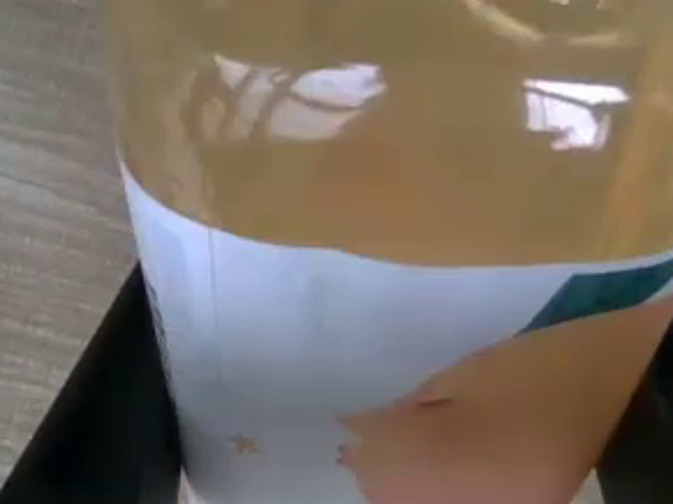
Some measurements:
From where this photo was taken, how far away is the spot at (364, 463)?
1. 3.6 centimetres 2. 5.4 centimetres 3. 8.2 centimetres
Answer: 3. 8.2 centimetres
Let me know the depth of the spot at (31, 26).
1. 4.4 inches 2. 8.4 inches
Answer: 2. 8.4 inches
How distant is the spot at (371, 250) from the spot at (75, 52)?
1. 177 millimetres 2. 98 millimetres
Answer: 1. 177 millimetres
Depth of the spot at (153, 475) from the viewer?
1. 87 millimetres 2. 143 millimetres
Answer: 1. 87 millimetres
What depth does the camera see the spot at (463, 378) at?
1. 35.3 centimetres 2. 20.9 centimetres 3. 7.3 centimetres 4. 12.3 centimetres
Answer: 3. 7.3 centimetres
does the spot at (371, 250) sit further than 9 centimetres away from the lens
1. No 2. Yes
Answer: 1. No
